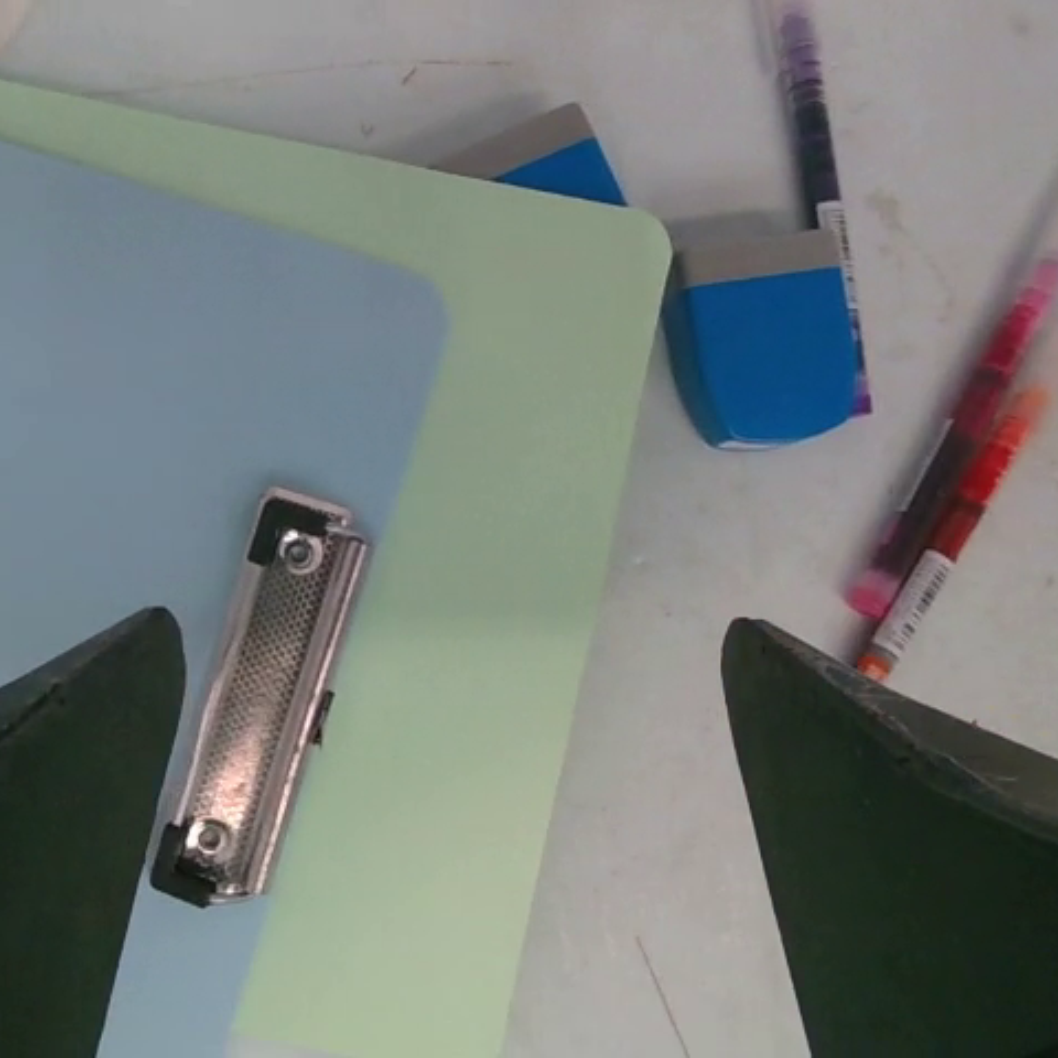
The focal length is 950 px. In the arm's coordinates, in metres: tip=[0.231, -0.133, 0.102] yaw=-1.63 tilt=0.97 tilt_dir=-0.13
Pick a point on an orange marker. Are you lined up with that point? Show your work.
Orange marker: pixel (999, 450)
Going straight down, the gripper lands at: (412, 633)
Offset right in the picture ≈ 0.160 m
Offset up in the picture ≈ 0.049 m
Picture right, in the arm's axes = (cos(yaw), sin(yaw)) = (cos(-1.63), sin(-1.63)) = (-0.059, -0.998)
Picture up, in the arm's axes = (-sin(yaw), cos(yaw)) = (0.998, -0.059)
Move = offset right × picture right + offset up × picture up = 0.160 × (-0.059, -0.998) + 0.049 × (0.998, -0.059) = (0.039, -0.163) m
Target = tip + move = (0.231, -0.133) + (0.039, -0.163) = (0.270, -0.296) m
Length of the move = √(0.039² + (-0.163)²) = 0.168 m
Lined up (within 0.02 m)? 0.168 ≥ 0.02, so no
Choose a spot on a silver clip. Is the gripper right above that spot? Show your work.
Silver clip: pixel (305, 556)
Going straight down, the gripper lands at: (412, 633)
Offset right in the picture ≈ -0.025 m
Offset up in the picture ≈ 0.019 m
Picture right, in the arm's axes = (cos(yaw), sin(yaw)) = (cos(-1.63), sin(-1.63)) = (-0.059, -0.998)
Picture up, in the arm's axes = (-sin(yaw), cos(yaw)) = (0.998, -0.059)
Move = offset right × picture right + offset up × picture up = -0.025 × (-0.059, -0.998) + 0.019 × (0.998, -0.059) = (0.020, 0.024) m
Target = tip + move = (0.231, -0.133) + (0.020, 0.024) = (0.251, -0.109) m
Length of the move = √(0.020² + 0.024²) = 0.031 m
Lined up (within 0.02 m)? 0.031 ≥ 0.02, so no
